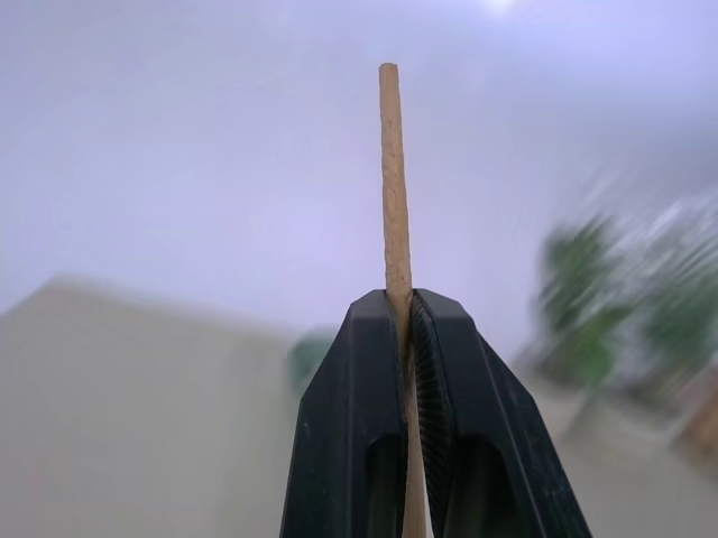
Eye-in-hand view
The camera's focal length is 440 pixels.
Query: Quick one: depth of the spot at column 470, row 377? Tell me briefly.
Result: Approximately 6.7 centimetres.
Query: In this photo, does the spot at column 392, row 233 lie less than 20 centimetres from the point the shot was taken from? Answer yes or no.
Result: yes
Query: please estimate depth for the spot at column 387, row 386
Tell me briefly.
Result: 6.5 centimetres, roughly.
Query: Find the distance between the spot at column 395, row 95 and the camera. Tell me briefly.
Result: About 11.4 centimetres.
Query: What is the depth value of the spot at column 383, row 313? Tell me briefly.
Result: Roughly 7.9 centimetres.
